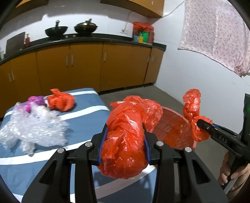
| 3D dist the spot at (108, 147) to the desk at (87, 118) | 254 millimetres |
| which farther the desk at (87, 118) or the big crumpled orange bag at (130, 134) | the desk |
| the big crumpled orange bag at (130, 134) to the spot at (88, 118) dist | 251 millimetres |
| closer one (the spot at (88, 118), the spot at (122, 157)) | the spot at (122, 157) |
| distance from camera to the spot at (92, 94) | 434 millimetres |
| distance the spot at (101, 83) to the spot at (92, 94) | 825 millimetres |
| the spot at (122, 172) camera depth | 72 millimetres |
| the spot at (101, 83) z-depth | 1217 millimetres |
